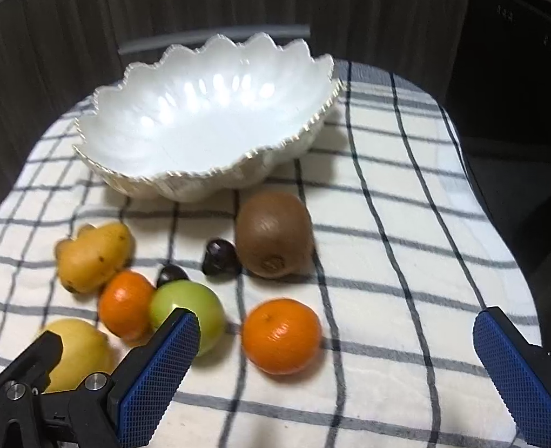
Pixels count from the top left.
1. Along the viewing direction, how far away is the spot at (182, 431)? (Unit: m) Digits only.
0.174
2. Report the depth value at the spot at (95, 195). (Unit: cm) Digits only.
32.2
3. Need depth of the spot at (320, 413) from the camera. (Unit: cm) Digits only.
17.6
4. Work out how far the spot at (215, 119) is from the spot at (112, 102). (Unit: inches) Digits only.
5.4
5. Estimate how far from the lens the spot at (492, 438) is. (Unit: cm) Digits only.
14.3
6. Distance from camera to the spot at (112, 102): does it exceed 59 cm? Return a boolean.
false
